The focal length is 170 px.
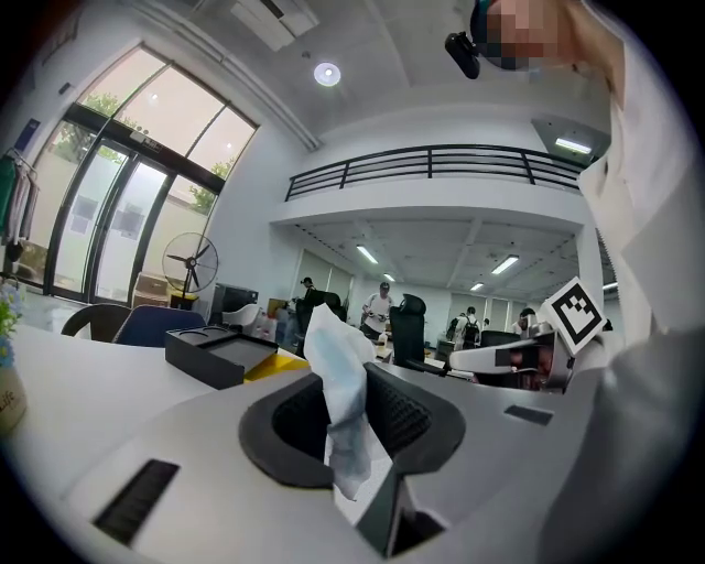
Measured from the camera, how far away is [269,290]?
3.669 meters

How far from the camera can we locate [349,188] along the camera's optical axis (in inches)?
96.81

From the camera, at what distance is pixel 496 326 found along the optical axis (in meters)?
4.775

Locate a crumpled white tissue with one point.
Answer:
(336, 365)

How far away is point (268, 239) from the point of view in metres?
3.477

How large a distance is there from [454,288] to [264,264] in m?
6.250

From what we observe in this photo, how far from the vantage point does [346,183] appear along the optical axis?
279.4 cm

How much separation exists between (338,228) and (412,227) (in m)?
1.655

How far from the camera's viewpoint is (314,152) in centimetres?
369.5

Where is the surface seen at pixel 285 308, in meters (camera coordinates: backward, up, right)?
(-3.925, -0.679, -1.553)

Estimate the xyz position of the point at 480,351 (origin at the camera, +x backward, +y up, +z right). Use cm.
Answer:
(-15.1, -8.0, 15.0)

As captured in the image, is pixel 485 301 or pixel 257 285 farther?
pixel 485 301

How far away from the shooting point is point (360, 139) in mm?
3012

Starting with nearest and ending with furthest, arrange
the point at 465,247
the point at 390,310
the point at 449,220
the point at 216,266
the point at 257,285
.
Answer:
the point at 390,310 < the point at 216,266 < the point at 449,220 < the point at 465,247 < the point at 257,285

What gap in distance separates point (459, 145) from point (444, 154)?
312 millimetres

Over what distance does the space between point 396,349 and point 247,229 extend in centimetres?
344.1

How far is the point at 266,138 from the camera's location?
2.882m

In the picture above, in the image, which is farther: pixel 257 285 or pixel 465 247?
pixel 257 285
